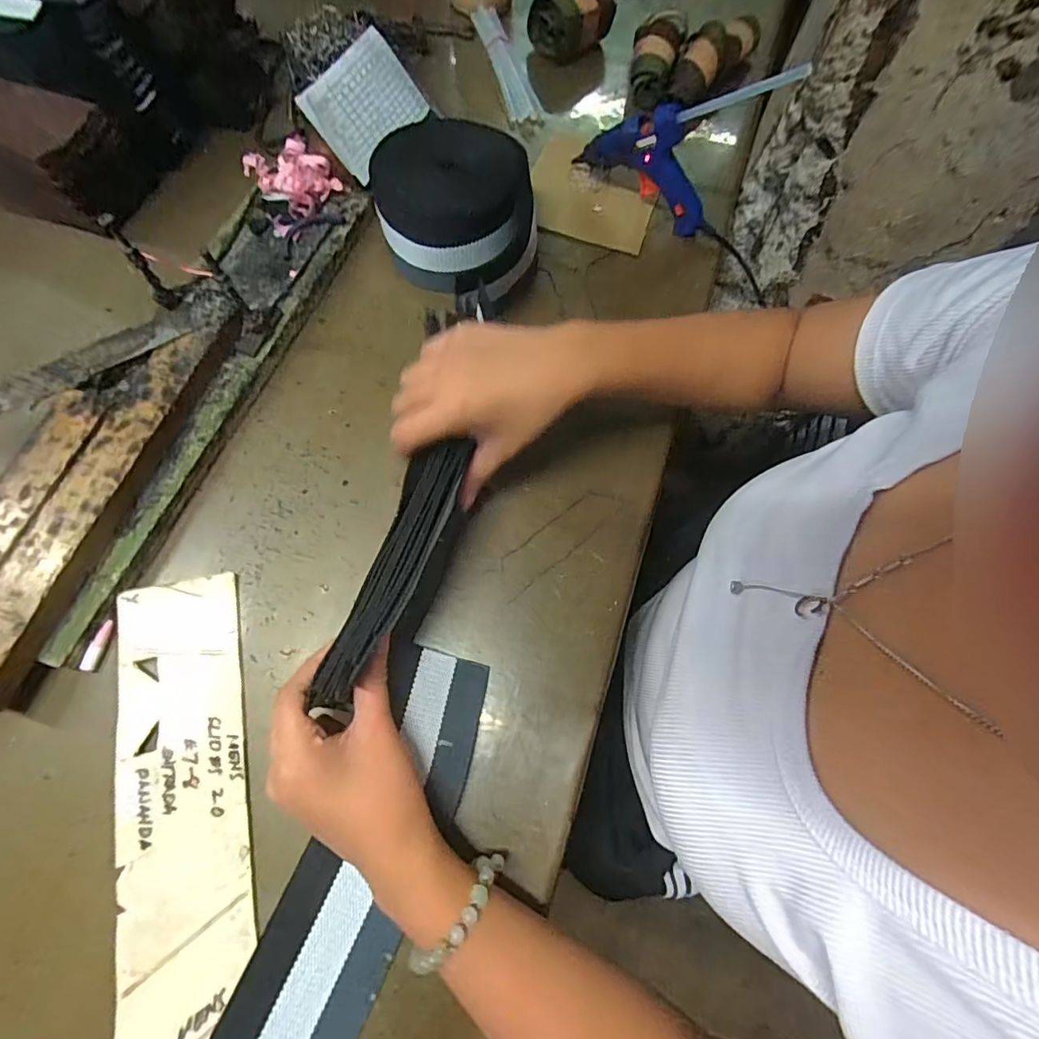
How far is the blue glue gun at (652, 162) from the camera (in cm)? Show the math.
Edge pixels: (588, 143), (705, 226)
Actual size ≈ 13.5 cm
Size in pixels = sqrt((705 - 588)^2 + (226 - 143)^2) = 143 px
Focal length ≈ 510 px
Distance from the camera = focal length * actual size / size in pixels = 510 * 13.5 / 143 = 48.1 cm
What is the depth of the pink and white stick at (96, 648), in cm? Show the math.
Edge pixels: (111, 617), (83, 672)
Actual size ≈ 4.2 cm
Size in pixels = sqrt((111 - 83)^2 + (672 - 617)^2) = 62 px
Distance from the camera = focal length * actual size / size in pixels = 510 * 4.2 / 62 = 34.5 cm
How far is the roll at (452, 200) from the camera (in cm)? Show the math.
Edge pixels: (454, 118), (455, 296)
Actual size ≈ 15.8 cm
Size in pixels = sqrt((455 - 454)^2 + (296 - 118)^2) = 178 px
Distance from the camera = focal length * actual size / size in pixels = 510 * 15.8 / 178 = 45.3 cm
